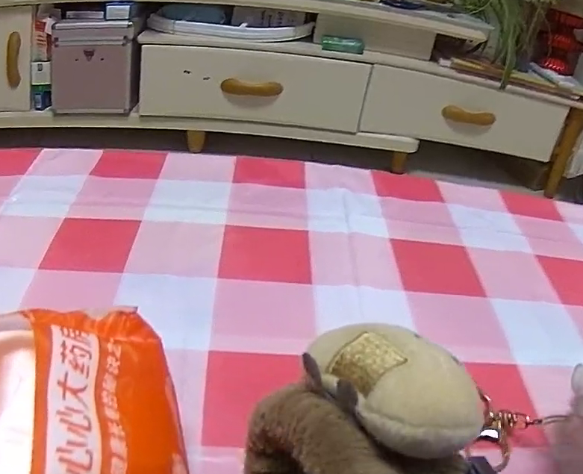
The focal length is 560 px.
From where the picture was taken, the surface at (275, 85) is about 46 inches away.
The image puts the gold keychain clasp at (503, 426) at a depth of 8 inches.
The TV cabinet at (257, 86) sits 46 inches from the camera.
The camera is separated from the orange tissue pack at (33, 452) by 5 inches.
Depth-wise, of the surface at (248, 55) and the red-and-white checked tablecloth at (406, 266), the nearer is the red-and-white checked tablecloth at (406, 266).
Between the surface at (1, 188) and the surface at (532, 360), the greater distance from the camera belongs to the surface at (1, 188).
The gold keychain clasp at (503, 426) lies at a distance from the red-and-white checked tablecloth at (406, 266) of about 5 inches.
